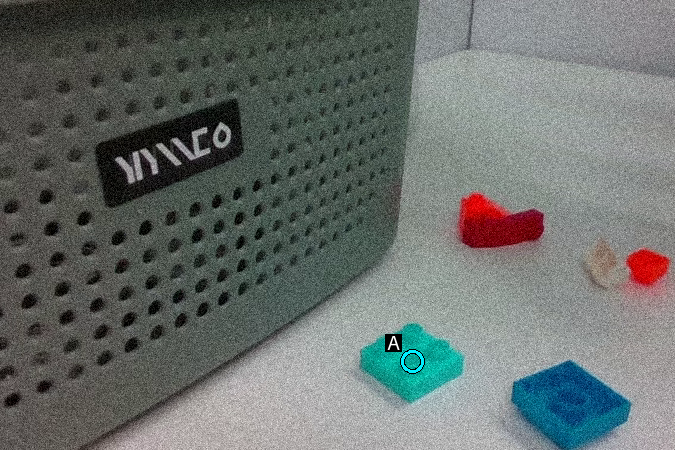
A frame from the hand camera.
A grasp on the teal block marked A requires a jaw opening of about 0.032 m.
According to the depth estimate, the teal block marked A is 0.296 m from the camera.
